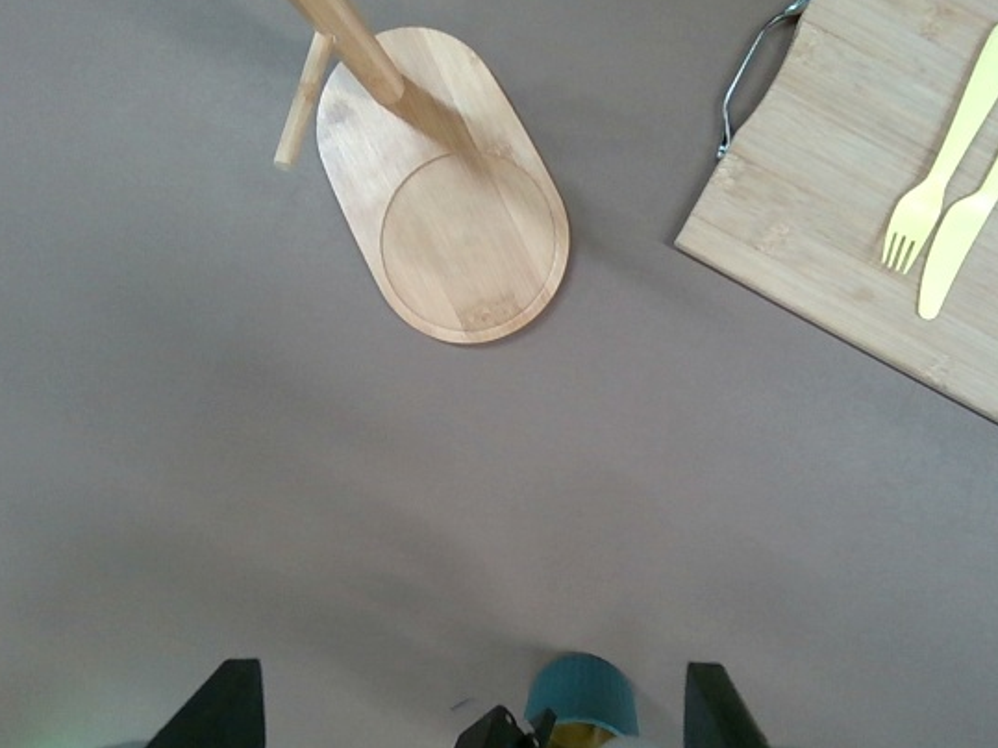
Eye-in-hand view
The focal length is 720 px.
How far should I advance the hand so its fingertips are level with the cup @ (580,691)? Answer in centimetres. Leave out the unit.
28.7
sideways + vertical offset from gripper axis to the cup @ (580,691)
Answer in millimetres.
right: 49 / down: 131
